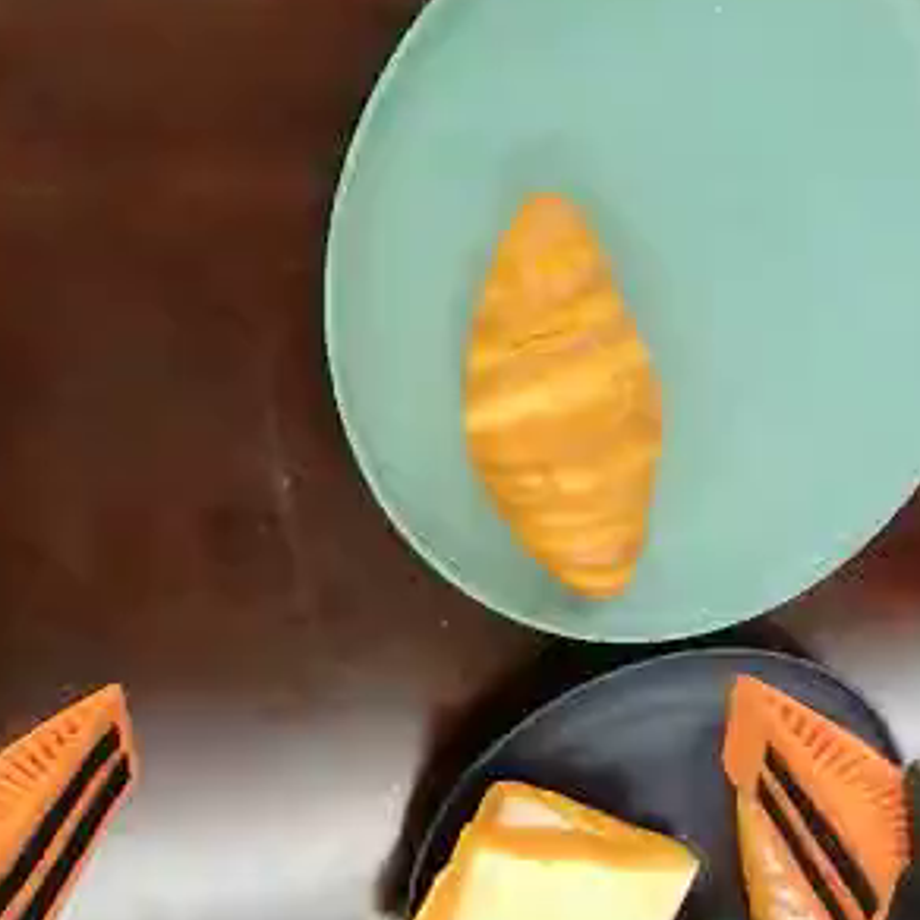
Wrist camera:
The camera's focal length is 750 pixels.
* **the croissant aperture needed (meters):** 0.066
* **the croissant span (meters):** 0.130
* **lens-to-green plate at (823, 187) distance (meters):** 0.270
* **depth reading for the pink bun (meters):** 0.335
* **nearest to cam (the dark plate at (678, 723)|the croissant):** croissant
